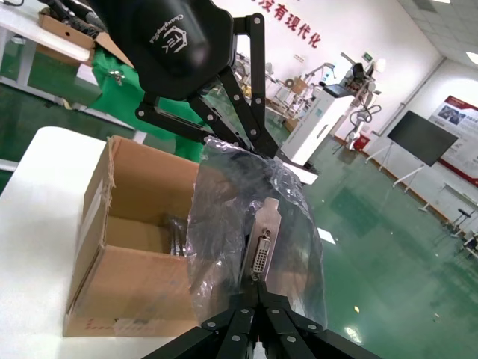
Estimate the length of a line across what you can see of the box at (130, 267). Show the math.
Actual span ≈ 29.2 cm
Edges: (130, 140), (130, 336)
Span in the image = 336 - 140 = 196 px
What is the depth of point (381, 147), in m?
6.686
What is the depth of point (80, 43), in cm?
121.7
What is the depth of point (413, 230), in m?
4.549
